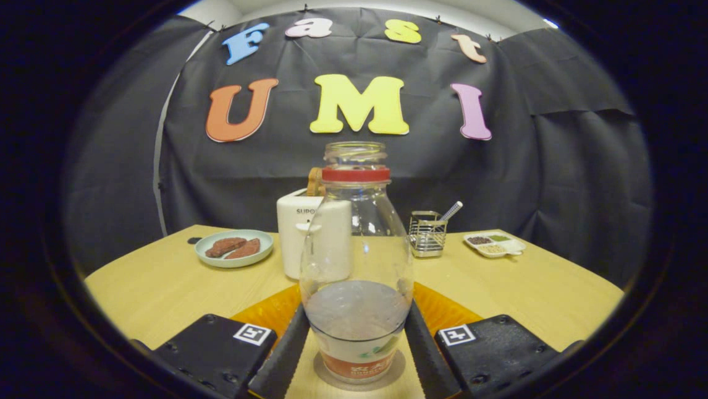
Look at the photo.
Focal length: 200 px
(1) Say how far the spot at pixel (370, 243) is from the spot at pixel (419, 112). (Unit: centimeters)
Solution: Close to 72.2 cm.
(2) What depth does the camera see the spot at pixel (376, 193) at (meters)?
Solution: Around 0.088 m.
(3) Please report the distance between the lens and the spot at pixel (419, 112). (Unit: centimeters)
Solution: Around 64.8 cm.
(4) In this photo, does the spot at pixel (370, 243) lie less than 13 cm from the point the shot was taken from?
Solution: yep
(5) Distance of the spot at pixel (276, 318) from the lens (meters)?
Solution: 0.080 m.
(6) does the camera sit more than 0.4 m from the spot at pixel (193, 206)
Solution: yep
